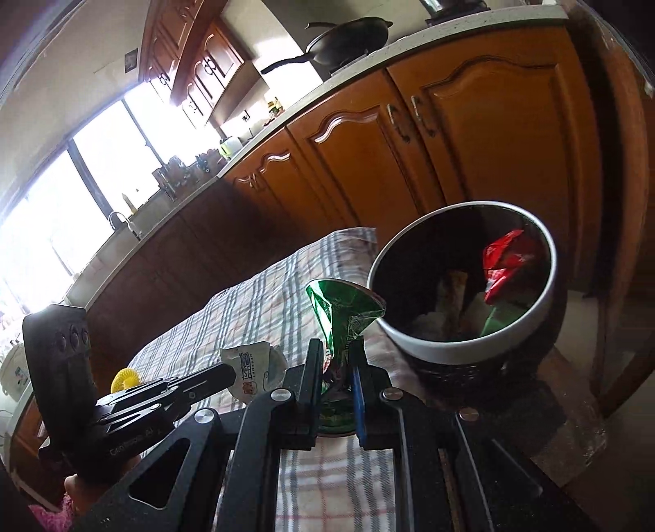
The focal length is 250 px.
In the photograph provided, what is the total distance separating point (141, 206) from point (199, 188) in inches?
25.50

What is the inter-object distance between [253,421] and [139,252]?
1.639 metres

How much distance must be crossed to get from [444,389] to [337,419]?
0.125 metres

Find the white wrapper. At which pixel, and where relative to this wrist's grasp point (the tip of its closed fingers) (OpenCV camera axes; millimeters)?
(251, 364), offset (-63, 27, 49)

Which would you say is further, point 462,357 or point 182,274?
point 182,274

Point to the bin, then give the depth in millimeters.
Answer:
[414, 339], 187 millimeters

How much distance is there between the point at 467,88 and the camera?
1.169 feet

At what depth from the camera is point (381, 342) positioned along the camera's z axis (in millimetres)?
221

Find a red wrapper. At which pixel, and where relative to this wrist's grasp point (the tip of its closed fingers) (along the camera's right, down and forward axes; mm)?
[501,262], offset (155, -54, 66)

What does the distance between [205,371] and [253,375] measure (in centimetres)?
3.8

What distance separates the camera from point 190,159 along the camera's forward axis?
1632 millimetres

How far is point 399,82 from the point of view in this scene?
1.437 ft

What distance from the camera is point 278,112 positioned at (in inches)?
52.73

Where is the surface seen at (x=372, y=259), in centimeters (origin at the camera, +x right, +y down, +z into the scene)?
(6.0, -3.2, 38.1)

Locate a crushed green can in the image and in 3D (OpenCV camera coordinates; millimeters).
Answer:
(342, 315), at (4, 16, 113)

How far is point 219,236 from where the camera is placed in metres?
1.513

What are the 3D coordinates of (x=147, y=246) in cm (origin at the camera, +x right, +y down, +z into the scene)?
(-113.8, -21.1, 123.4)

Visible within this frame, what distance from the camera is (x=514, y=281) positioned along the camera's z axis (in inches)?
7.68

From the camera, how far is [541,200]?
16.54 inches

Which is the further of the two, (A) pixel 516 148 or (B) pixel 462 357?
(A) pixel 516 148

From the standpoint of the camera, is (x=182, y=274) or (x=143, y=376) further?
(x=182, y=274)
